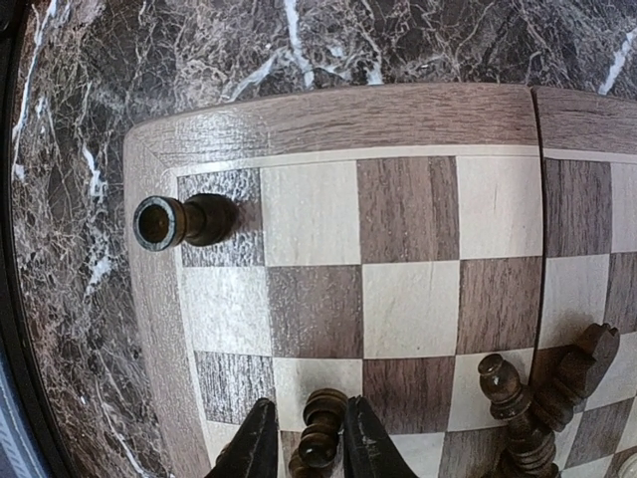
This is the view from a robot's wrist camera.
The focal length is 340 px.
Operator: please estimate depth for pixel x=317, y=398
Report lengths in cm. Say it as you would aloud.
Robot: Ten centimetres.
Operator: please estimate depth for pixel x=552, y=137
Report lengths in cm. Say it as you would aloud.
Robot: Nine centimetres.
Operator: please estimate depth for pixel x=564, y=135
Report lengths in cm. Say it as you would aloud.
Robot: Eight centimetres.
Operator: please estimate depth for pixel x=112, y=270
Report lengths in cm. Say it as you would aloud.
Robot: Fifteen centimetres.
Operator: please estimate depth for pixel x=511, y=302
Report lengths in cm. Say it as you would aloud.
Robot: Nine centimetres.
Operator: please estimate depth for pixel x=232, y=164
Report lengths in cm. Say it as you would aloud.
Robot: Ten centimetres.
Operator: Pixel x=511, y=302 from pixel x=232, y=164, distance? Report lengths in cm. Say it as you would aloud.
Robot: Ten centimetres.
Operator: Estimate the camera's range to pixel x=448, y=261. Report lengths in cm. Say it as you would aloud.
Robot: Ten centimetres.
